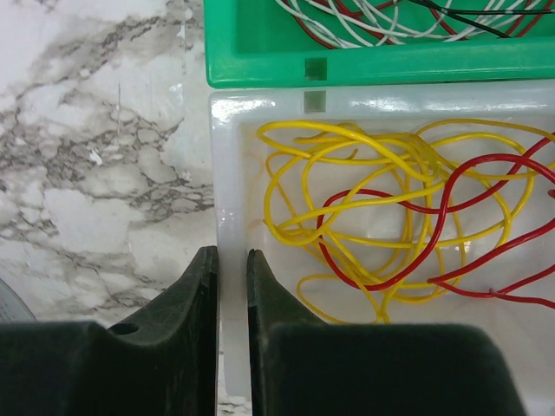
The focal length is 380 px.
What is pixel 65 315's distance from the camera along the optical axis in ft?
0.795

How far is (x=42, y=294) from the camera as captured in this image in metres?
0.240

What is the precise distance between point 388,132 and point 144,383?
16.4 centimetres

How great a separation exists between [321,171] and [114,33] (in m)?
0.132

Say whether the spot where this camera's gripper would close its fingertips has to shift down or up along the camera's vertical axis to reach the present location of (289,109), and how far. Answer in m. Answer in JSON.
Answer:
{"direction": "up", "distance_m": 0.052}

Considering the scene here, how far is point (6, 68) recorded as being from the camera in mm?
202

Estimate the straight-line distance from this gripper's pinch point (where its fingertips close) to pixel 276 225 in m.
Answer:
0.062

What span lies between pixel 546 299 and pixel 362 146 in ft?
0.422

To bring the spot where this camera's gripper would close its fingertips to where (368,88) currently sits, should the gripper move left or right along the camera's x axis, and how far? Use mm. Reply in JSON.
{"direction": "right", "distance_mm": 45}

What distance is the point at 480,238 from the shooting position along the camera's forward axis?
0.203 meters

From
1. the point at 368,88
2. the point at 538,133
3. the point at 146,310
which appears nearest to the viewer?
the point at 146,310

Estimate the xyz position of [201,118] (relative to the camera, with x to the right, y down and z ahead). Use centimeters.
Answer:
(-4.1, -4.9, 20.2)

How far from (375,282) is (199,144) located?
0.121 m

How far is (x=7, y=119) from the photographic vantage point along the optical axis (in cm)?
21.0

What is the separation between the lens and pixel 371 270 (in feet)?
0.688

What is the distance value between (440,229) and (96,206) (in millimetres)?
192

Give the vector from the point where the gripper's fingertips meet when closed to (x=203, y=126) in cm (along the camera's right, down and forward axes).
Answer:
(-2.4, -6.4, 5.5)

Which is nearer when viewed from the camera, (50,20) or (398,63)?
(398,63)

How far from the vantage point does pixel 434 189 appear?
18.6 centimetres

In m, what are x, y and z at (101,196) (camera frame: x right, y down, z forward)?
(-0.106, -0.007, 0.218)

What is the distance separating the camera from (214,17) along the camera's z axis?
127 mm

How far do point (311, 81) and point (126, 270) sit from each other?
17.1 cm

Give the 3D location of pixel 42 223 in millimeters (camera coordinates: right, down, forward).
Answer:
(-148, 10, 226)

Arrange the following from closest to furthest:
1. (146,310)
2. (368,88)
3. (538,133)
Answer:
(146,310)
(368,88)
(538,133)

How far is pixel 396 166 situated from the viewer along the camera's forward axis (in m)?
0.193

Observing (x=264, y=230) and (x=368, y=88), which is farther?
(x=264, y=230)

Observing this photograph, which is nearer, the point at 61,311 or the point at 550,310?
the point at 550,310
